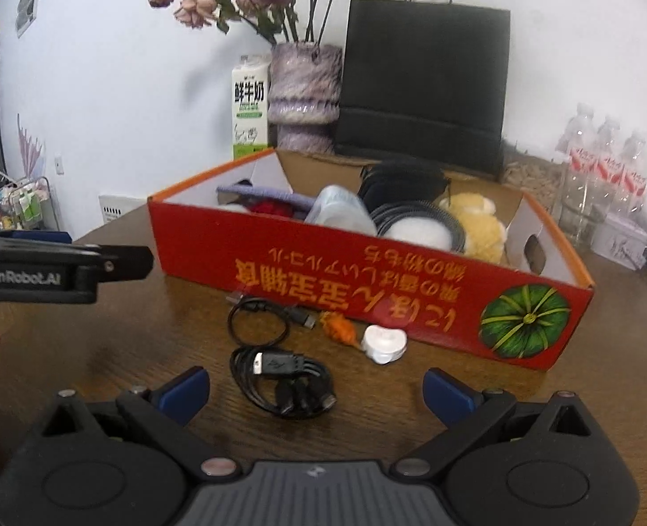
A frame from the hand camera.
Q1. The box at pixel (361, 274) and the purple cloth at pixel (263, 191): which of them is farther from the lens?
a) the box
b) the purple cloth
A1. b)

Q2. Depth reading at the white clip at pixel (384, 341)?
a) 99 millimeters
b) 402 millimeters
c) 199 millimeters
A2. c)

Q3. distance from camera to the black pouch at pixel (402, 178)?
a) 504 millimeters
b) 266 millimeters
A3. b)

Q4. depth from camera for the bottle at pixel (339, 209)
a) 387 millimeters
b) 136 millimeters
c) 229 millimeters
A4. c)

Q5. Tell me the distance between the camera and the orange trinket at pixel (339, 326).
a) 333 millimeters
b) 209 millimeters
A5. b)

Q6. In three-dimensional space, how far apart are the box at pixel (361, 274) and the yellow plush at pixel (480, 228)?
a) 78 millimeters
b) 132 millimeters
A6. b)

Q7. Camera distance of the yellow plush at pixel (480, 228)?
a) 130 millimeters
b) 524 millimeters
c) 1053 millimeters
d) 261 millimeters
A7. d)

